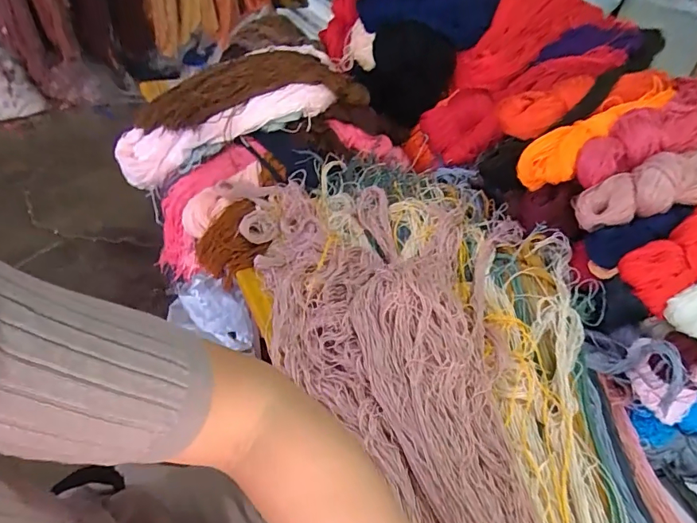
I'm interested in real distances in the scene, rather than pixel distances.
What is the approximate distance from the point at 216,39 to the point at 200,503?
230.4cm

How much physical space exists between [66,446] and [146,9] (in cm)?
252.0

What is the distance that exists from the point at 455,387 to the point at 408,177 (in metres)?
0.368

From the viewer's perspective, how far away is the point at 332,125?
0.762 m

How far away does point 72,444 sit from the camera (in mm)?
228

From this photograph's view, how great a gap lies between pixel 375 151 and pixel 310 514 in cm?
60.6

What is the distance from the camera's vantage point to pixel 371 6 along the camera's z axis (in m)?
0.847

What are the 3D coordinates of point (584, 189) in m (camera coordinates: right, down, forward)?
(0.295, -0.091, 0.558)

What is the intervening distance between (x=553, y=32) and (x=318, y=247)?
0.538 m

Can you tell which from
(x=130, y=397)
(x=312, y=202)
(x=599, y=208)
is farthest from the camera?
(x=312, y=202)

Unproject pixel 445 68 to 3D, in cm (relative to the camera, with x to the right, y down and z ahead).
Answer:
(17.5, -35.0, 80.6)

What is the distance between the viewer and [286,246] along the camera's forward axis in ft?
2.271

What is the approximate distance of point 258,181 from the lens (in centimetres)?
71.5

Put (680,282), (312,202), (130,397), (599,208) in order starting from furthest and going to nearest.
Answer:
(312,202)
(599,208)
(680,282)
(130,397)

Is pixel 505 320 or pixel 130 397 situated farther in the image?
pixel 505 320

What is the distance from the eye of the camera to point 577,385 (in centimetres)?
50.6

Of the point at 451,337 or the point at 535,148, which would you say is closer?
the point at 451,337

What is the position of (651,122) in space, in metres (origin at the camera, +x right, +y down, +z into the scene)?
(0.372, -0.170, 0.545)

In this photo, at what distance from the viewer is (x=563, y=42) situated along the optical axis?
2.295 ft

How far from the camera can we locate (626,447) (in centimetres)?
48.1

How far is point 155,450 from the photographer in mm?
261

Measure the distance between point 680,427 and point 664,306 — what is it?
0.140m

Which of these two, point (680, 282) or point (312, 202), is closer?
point (680, 282)
